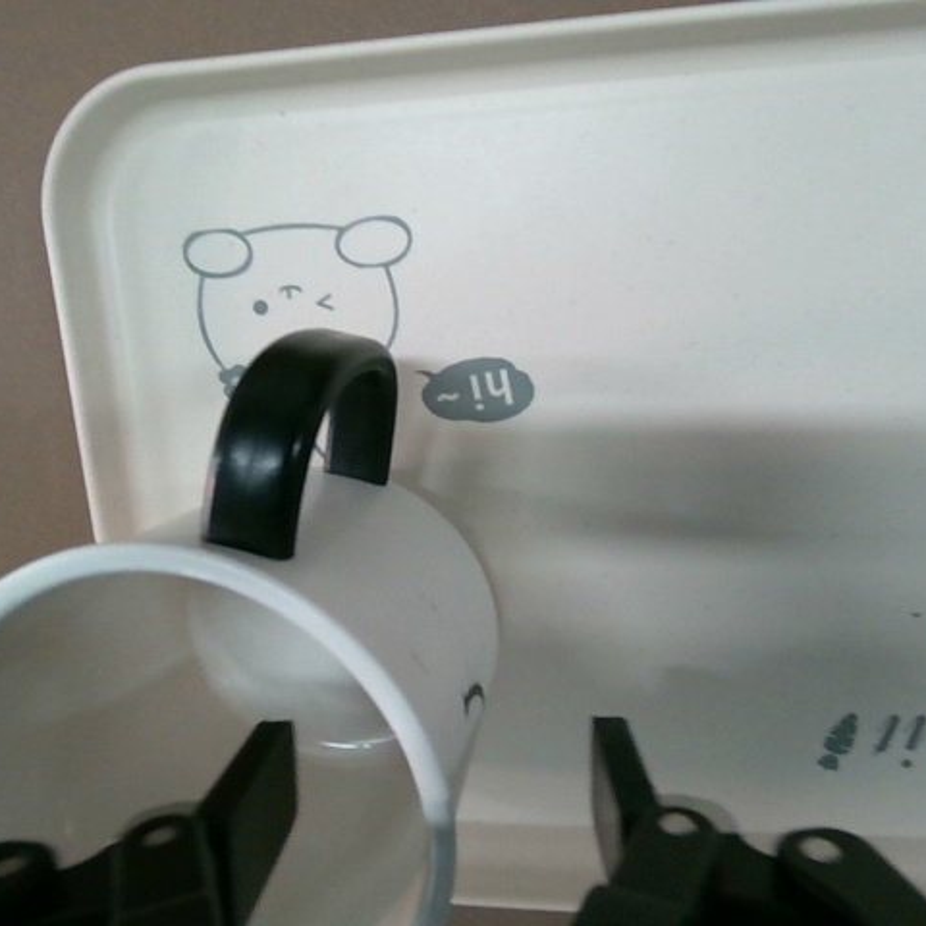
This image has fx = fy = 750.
[request] Relative to where the bear drawing at (x=294, y=290) is, is the cup at (x=352, y=579) closer to the lens or farther from it?
[A] farther
[B] closer
[reply] [B]
[request] what side of the gripper is the tray at (x=830, y=290) on, horizontally speaking, in this image?
[A] left
[B] right
[reply] [B]
[request] To get to the bear drawing at (x=294, y=290), does the cup at (x=352, y=579) need to travel up or down in the frame?
[A] up
[B] down
[reply] [A]
[request] Can you say whether the cup at (x=352, y=579) must move left to come in line with the gripper, which is not moving?
[A] Yes
[B] No
[reply] [B]
